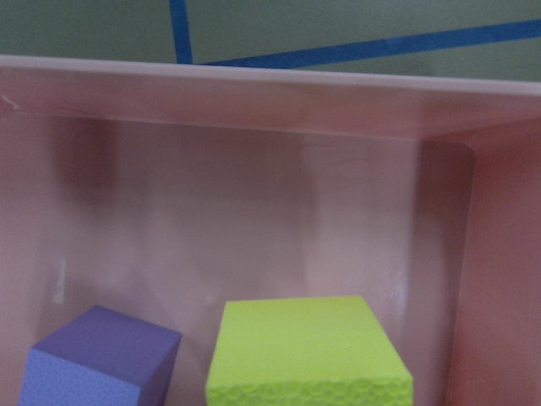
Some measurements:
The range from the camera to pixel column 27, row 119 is 9.8 inches.
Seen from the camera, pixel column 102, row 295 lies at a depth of 10.0 inches.
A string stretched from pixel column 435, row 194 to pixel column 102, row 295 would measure 8.6 inches.
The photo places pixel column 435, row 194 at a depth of 9.0 inches.
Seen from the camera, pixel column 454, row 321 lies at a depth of 9.2 inches.
